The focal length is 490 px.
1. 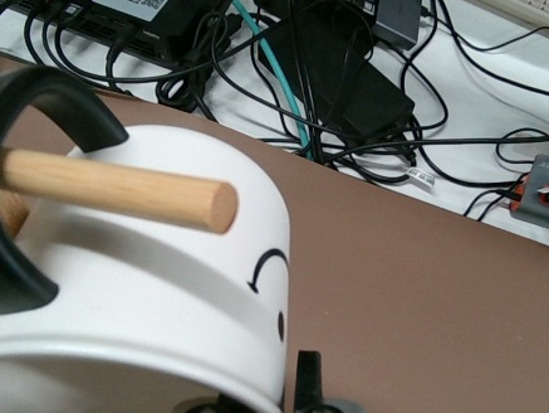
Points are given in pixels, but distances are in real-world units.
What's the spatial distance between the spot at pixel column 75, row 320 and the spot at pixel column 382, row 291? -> Somewhere around 36.5 cm.
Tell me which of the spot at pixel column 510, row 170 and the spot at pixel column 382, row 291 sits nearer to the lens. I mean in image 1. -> I'd say the spot at pixel column 382, row 291.
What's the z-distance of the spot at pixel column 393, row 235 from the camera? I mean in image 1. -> Close to 47.2 cm.
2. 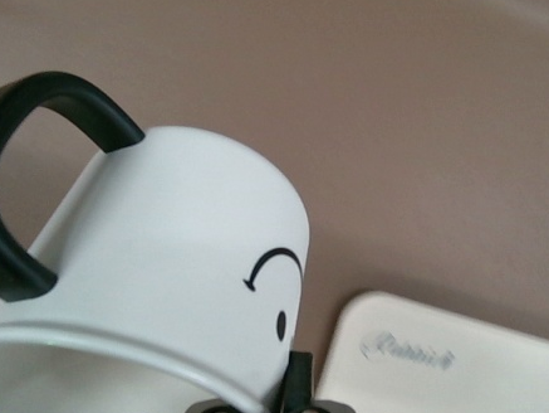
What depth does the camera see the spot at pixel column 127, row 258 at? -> The camera is 12.6 cm from the spot at pixel column 127, row 258.
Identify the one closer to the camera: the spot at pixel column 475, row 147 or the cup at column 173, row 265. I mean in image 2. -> The cup at column 173, row 265.
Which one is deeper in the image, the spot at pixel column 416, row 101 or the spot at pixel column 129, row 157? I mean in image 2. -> The spot at pixel column 416, row 101 lies farther out.
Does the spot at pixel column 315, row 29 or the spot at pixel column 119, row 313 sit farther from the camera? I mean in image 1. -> That's the spot at pixel column 315, row 29.
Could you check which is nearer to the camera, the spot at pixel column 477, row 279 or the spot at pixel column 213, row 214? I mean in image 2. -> Should be the spot at pixel column 213, row 214.
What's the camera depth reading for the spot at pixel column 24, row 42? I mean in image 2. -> About 41.5 cm.
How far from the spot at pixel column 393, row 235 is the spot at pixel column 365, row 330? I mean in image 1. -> Straight line: 10.3 cm.
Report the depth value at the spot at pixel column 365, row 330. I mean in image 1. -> That's 42.1 cm.
